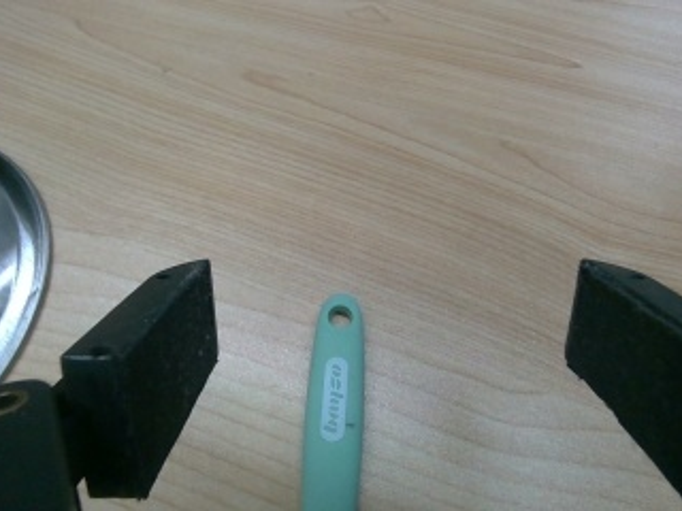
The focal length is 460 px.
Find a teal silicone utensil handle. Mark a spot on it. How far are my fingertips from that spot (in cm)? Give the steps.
Where the fingertips would meet: pixel (389, 290), depth: about 11.2 cm
Teal silicone utensil handle: pixel (333, 420), depth: about 13.4 cm
Ahead = object depth - fingertip depth = 13.4 - 11.2 = 2.2 cm
Right of the fingertips: about -1.4 cm
Down from the fingertips: about 3.9 cm
Distance = sqrt(ahead^2 + right^2 + down^2) = sqrt(2.2^2 + (-1.4)^2 + 3.9^2) = 4.7 cm
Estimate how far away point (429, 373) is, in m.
0.151
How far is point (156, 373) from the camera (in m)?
0.072
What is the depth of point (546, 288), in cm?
16.5
